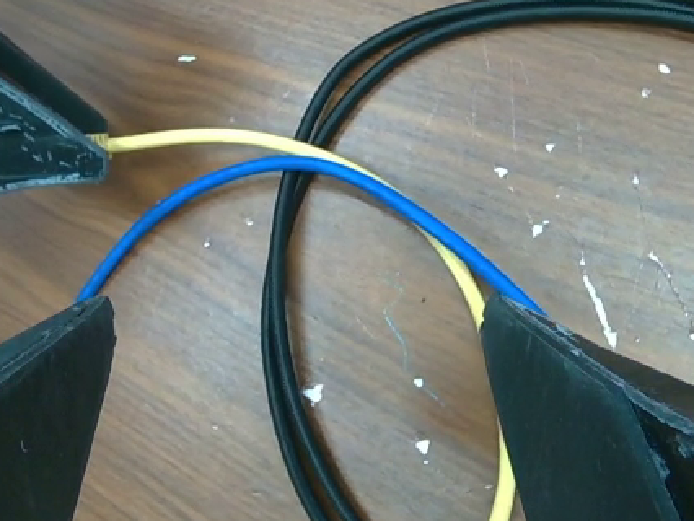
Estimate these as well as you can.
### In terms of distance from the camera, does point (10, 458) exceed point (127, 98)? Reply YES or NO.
NO.

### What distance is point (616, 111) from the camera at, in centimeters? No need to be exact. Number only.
24

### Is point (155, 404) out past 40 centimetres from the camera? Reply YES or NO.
NO.

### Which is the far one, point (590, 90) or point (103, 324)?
point (590, 90)

